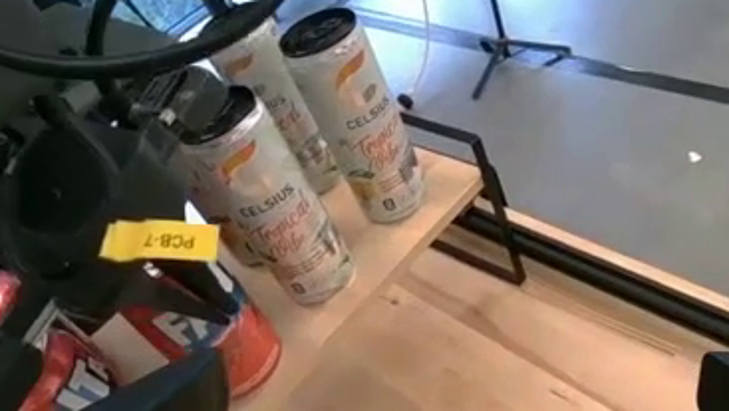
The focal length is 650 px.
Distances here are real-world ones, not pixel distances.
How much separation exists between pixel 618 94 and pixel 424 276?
1708mm

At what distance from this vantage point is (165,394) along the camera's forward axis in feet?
0.280

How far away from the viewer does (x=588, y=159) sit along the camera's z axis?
1.947m

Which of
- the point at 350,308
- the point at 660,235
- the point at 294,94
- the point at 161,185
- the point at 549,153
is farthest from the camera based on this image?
the point at 549,153

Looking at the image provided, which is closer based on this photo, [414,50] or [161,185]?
[161,185]

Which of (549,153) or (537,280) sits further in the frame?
(549,153)

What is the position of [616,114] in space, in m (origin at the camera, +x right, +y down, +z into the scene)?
(0.816, -0.294, 2.051)

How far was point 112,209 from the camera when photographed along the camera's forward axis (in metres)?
0.244

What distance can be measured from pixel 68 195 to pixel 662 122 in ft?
6.550

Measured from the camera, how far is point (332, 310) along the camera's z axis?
0.466 meters

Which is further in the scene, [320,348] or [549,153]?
[549,153]

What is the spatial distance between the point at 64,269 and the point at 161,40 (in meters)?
0.817

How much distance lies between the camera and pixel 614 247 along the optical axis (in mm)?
1672

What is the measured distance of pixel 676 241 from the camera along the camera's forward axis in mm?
1608

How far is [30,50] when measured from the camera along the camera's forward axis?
0.699ft

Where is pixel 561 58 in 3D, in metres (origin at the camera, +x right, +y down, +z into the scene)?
(0.730, -0.540, 2.383)

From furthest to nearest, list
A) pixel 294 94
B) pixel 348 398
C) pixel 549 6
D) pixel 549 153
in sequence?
pixel 549 6 → pixel 549 153 → pixel 348 398 → pixel 294 94

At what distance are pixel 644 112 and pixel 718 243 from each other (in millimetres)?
600

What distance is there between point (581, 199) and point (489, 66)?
0.847 metres

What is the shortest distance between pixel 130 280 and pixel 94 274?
0.024 meters

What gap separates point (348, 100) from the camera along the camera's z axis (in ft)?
1.440

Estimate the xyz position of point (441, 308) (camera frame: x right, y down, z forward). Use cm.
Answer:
(7.6, 10.1, 62.0)

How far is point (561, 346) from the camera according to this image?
21.20 inches
